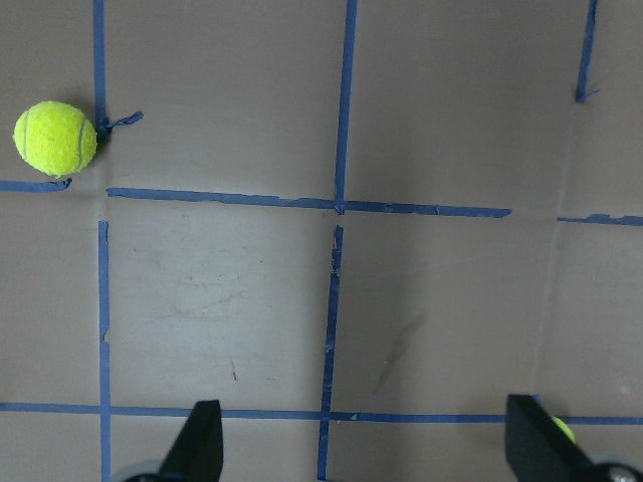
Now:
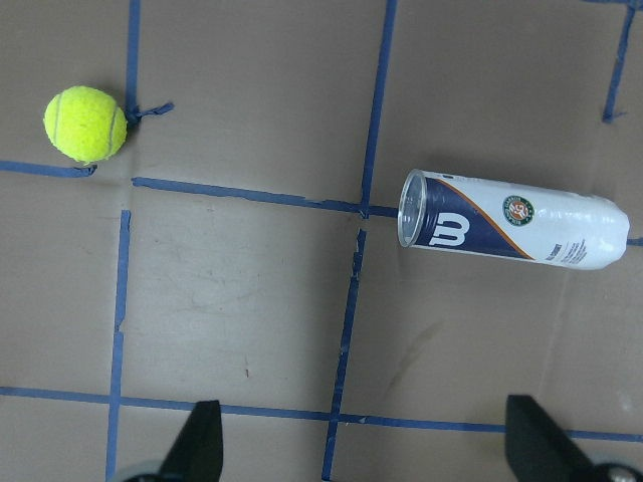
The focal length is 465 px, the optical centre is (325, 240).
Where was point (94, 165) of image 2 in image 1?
[69, 178]
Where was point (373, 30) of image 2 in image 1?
[334, 26]
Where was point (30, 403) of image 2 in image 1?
[23, 417]
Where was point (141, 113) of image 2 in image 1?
[111, 124]
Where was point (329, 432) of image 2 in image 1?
[321, 431]
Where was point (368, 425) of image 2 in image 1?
[360, 422]
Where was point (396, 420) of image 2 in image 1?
[388, 415]
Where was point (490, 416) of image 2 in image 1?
[484, 406]
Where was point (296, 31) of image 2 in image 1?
[258, 32]
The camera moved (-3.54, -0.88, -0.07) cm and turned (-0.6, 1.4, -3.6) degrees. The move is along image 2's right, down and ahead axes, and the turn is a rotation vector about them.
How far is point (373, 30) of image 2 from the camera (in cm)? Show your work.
In image 1: (334, 26)
Lens distortion: small
Without the rotation = (334, 26) rotated by (0.6, -1.4, 3.6) degrees = (336, 21)
Disparity in x = 336 - 373 = -37 px
Pixels from centre = 336 - 325 = 11 px
Depth = (focal length · move right - pixels from centre · move ahead) / disparity = (465 · (-3.54) - 11 · (-0.07)) / (-37) = (-1646.1 - (-0.77)) / (-37) = -1645.33 / (-37) = 44.5 cm
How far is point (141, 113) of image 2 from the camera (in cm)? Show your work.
In image 1: (111, 124)
Lens distortion: small
Without the rotation = (111, 124) rotated by (0.6, -1.4, 3.6) degrees = (104, 104)
Disparity in x = 104 - 141 = -37 px
Pixels from centre = 104 - 325 = -221 px
Depth = (focal length · move right - pixels from centre · move ahead) / disparity = (465 · (-3.54) - (-221) · (-0.07)) / (-37) = (-1646.1 - 15.47) / (-37) = -1661.57 / (-37) = 44.9 cm
